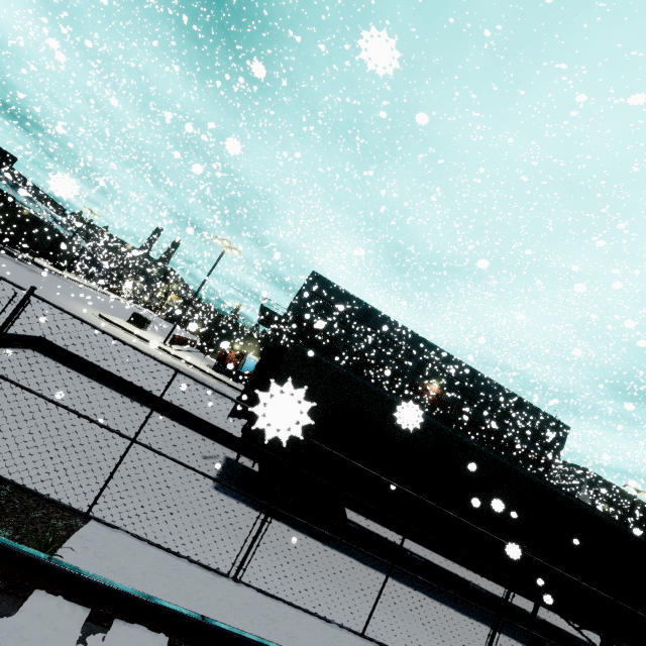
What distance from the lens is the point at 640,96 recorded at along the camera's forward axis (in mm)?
3539

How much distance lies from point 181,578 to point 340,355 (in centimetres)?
3474

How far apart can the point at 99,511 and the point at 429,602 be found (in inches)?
310

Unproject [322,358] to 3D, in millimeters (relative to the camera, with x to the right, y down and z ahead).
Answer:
(-13, 928, 8367)

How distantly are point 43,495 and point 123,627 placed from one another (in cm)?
208

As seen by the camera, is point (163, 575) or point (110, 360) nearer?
point (163, 575)

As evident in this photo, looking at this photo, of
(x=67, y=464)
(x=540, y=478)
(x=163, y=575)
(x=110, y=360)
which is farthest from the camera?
(x=110, y=360)

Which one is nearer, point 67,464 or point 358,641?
point 358,641

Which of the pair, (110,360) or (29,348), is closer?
(29,348)

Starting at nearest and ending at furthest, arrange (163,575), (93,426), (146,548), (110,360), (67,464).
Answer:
(163,575)
(146,548)
(67,464)
(93,426)
(110,360)

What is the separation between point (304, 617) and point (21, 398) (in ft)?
23.1

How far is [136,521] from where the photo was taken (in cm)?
450

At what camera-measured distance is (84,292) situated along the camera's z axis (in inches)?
1484

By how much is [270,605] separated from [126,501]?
254cm

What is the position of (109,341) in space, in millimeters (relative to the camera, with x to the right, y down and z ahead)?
(-11153, 976, 16875)

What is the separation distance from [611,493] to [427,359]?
2262 inches

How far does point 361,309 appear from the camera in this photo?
3969 cm

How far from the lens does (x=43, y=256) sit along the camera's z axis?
58.1m

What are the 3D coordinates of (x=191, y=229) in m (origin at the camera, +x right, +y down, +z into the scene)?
(-2.53, -1.80, 6.21)

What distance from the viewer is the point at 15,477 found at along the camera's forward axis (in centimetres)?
409

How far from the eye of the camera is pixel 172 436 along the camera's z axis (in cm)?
932

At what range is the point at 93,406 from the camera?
8.41m

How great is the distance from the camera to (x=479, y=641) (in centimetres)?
730
